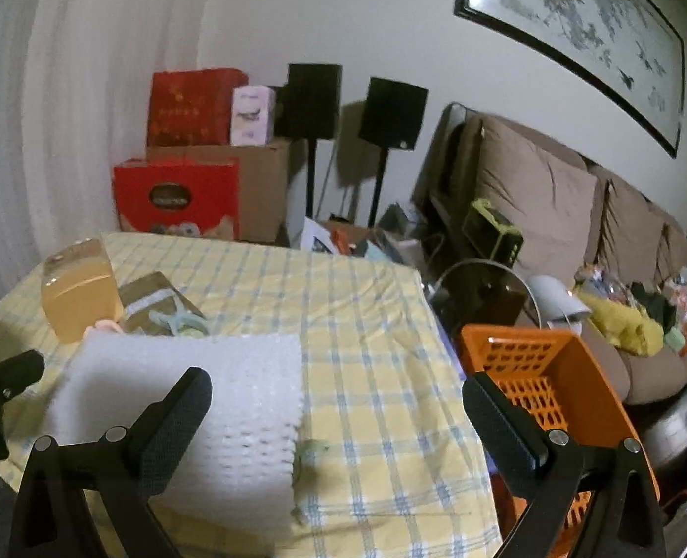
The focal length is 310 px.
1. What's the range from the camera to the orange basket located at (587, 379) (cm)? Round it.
33 cm
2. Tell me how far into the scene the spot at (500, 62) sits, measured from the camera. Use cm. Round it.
84 cm
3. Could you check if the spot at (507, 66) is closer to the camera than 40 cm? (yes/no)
No
